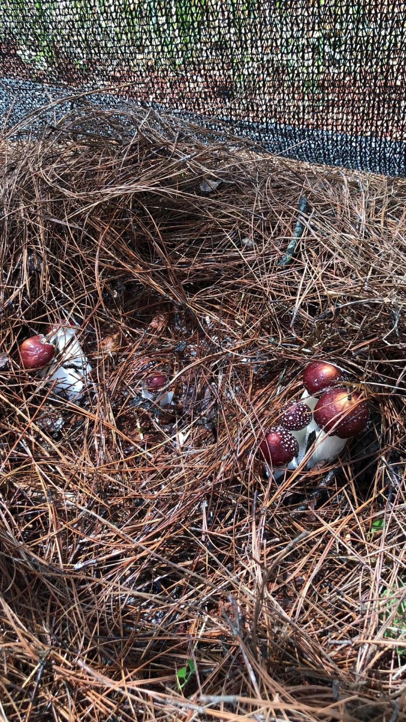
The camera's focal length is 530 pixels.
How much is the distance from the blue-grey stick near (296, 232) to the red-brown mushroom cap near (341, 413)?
26.1 cm.
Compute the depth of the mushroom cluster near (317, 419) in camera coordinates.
45.7 cm.
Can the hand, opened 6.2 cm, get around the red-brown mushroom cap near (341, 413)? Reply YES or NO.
YES.
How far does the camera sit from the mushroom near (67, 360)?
57.6 cm.
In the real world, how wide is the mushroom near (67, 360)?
5.3 cm.
